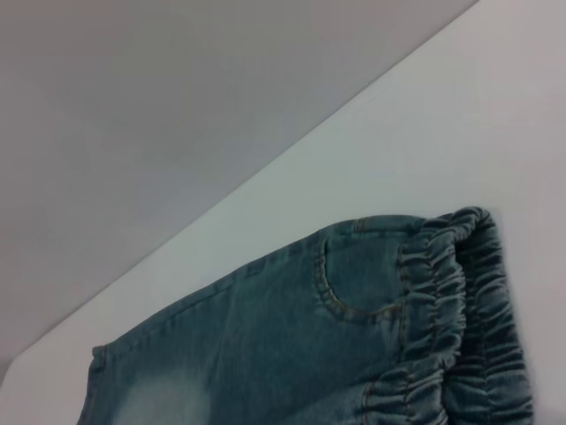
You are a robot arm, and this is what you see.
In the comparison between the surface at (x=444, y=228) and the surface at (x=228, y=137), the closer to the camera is the surface at (x=444, y=228).
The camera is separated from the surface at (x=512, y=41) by 0.346 m.
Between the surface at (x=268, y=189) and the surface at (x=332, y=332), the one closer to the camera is the surface at (x=332, y=332).
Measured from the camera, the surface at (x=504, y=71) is 0.339 m away.
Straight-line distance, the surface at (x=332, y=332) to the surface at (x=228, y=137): 0.227 m.
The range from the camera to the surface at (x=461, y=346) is 0.263 m.
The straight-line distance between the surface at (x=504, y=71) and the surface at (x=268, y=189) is 0.232 m.
